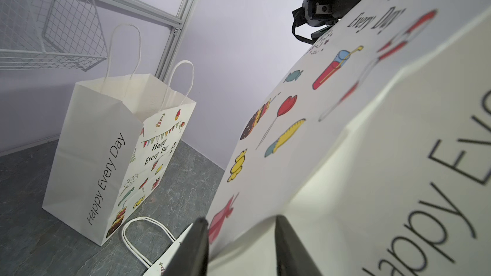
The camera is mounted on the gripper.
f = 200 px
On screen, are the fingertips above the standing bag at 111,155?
No.

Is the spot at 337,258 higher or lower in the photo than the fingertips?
Lower.

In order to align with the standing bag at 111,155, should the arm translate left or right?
Left.

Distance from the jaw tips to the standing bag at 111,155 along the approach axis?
22cm.

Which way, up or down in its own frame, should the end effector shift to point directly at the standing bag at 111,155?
Down.

